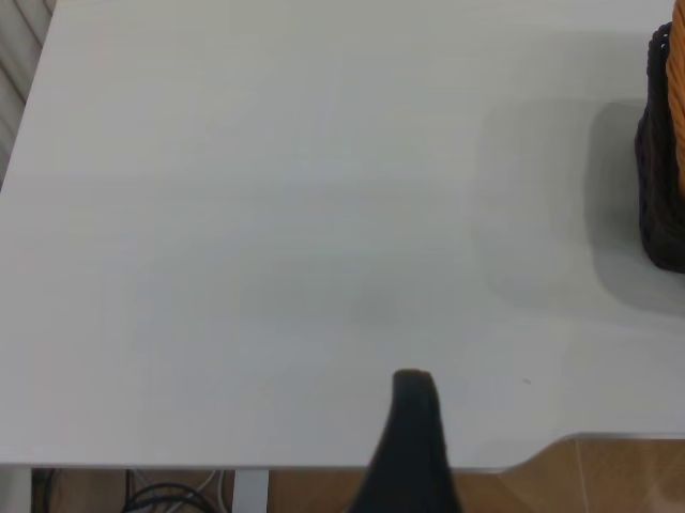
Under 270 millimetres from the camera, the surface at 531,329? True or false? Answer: false
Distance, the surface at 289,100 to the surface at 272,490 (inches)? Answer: ~36.9 inches
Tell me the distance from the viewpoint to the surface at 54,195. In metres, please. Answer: ~0.555 metres
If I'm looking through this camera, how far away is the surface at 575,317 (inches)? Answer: ~20.2 inches
